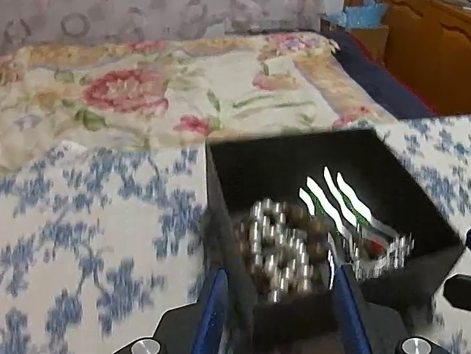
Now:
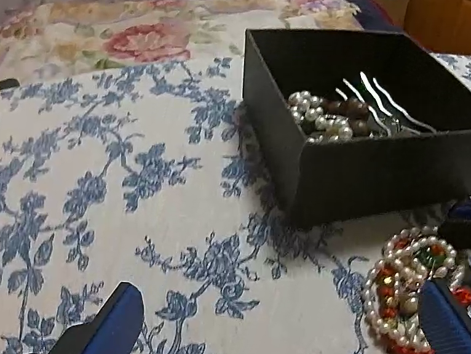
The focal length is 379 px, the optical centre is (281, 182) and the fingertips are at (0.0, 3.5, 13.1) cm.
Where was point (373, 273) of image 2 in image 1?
out of view
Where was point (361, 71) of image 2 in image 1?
[326, 168]
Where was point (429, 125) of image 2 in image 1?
[392, 228]
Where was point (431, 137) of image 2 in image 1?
[380, 271]
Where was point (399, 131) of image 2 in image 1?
[360, 243]
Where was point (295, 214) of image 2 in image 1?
[255, 339]
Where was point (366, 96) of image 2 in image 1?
[330, 199]
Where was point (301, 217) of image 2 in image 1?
[261, 341]
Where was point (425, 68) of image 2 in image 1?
[389, 170]
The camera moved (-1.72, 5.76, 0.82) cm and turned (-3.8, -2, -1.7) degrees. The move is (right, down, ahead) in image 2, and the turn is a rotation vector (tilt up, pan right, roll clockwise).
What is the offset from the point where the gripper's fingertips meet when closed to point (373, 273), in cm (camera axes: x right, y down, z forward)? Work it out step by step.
In image 1: out of view, so can't triangulate
Depth by eye ≈ 17.6 cm
Right of the camera ≈ 4.4 cm
Down from the camera ≈ 4.4 cm
From the fingertips = (right, down, depth) - fingertips = (4.4, 4.4, 17.6) - (0.0, 3.5, 13.1) = (4.4, 0.9, 4.5) cm
Between the fingers? no
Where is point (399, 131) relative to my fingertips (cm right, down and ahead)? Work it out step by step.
In image 1: (360, 243)
Lens distortion: small
With the camera's turn undone = (360, 243) rotated by (3.8, 2, 1.7) degrees = (372, 220)
Disparity in y = 220 - 131 = 89 px
Pixels from centre = 220 - 182 = 38 px
Depth = (focal length * move down - pixels from centre * move ahead) / disparity = (379 * 5.76 - 38 * 0.82) / 89 = (2183.04 - 31.16) / 89 = 2151.88 / 89 = 24.2 cm
Right of the camera ≈ 7.9 cm
Down from the camera ≈ -3.4 cm
From the fingertips = (right, down, depth) - fingertips = (7.9, -3.4, 24.2) - (0.0, 3.5, 13.1) = (7.9, -6.9, 11.1) cm
Between the fingers? no
